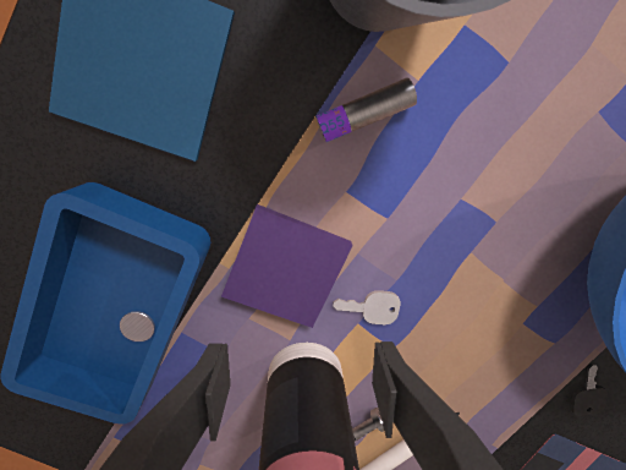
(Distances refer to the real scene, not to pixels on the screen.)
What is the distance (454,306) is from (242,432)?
17.5 cm

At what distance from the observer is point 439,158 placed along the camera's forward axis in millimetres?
207

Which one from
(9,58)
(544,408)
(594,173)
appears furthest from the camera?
(544,408)

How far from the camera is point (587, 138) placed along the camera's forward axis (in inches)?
8.14

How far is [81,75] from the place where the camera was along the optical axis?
0.183 meters

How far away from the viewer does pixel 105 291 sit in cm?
22.1

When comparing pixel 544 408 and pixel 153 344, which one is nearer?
pixel 153 344

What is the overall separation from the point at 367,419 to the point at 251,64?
0.246 meters

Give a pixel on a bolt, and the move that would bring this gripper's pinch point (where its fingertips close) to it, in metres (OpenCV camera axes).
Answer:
[368, 425], offset (0.044, 0.071, 0.079)

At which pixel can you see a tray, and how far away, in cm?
[94, 298], 22.2 cm

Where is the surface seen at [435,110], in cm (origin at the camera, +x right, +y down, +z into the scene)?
(6.6, -6.7, 19.8)

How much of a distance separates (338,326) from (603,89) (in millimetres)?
201

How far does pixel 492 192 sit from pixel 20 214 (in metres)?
0.272

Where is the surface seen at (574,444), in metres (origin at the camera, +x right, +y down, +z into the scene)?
(0.205, 0.164, 0.288)

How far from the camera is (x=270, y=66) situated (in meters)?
0.189

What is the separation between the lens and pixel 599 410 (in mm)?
274

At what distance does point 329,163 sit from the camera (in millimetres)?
205

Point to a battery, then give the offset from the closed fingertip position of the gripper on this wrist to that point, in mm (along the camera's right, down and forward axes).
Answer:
[367,109], offset (33, -124, 5)

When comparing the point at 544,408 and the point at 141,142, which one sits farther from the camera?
the point at 544,408

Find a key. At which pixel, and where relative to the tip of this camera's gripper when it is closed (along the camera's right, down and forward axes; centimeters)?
(373, 306), offset (4.4, -1.7, 5.6)

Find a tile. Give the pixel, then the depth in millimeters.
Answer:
[286,267], 216 millimeters

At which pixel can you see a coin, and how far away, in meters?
(137, 326), 0.227 meters

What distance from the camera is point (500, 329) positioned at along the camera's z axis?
0.247 m
